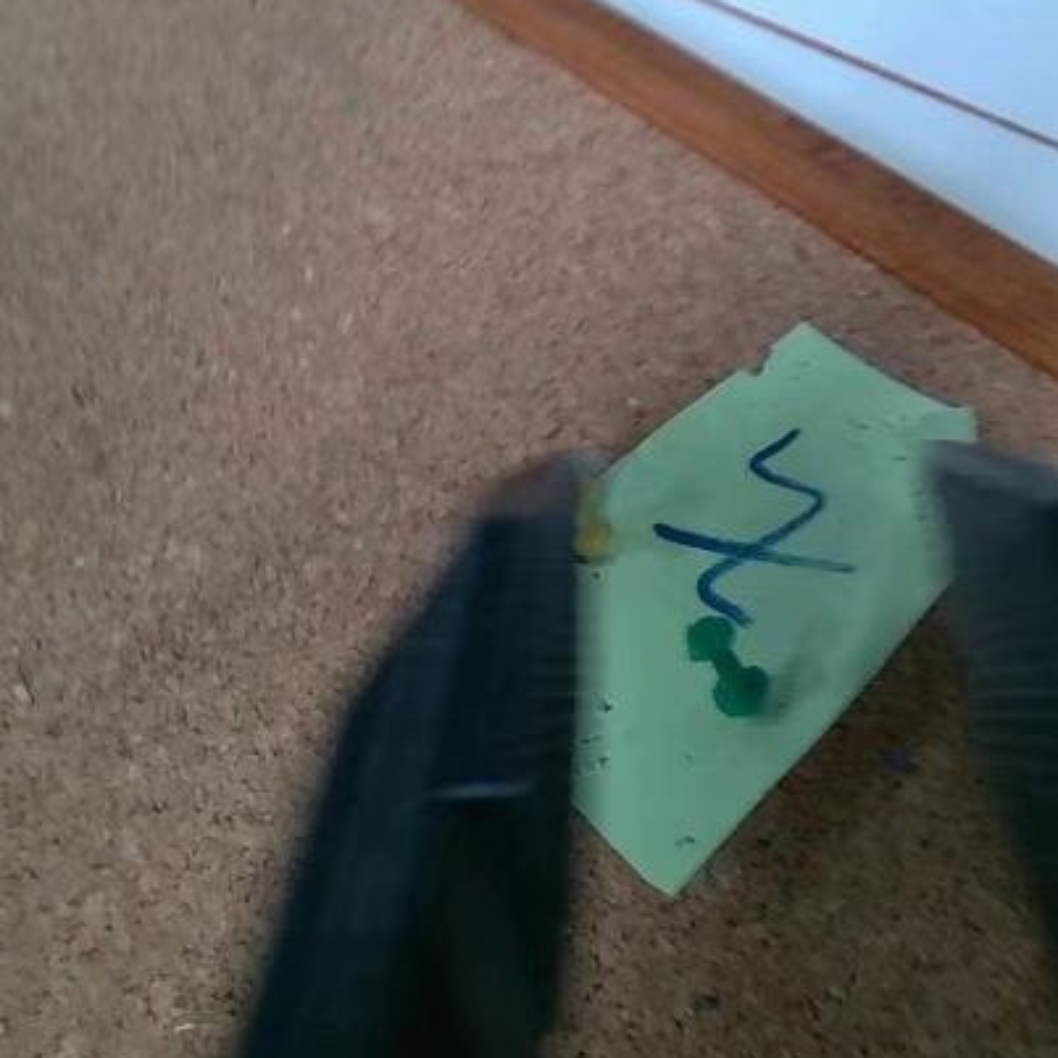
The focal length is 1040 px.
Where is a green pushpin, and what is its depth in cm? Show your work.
Position in the image: (722, 672)
Opposite edges: (703, 619), (757, 716)
Size in the image = √((757 − 703)² + (716 − 619)²) = 111 px
Real size ≈ 1.5 cm
Depth = focal length × real size / size in the image = 1040 × 1.5 / 111 = 14.1 cm
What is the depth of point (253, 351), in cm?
17.1
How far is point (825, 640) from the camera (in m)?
0.14
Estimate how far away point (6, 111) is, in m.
0.21
